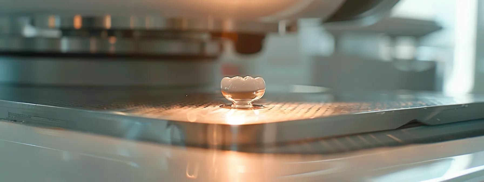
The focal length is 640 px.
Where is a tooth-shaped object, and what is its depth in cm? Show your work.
Location: (242, 90)
Endpoints: (220, 89), (265, 90)
Size in pixels = sqrt((265 - 220)^2 + (90 - 89)^2) = 45 px
True size ≈ 1.2 cm
Distance = focal length * true size / size in pixels = 640 * 1.2 / 45 = 17.1 cm
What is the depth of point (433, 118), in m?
0.17
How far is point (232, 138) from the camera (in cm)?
14.3
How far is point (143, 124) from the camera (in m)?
0.15
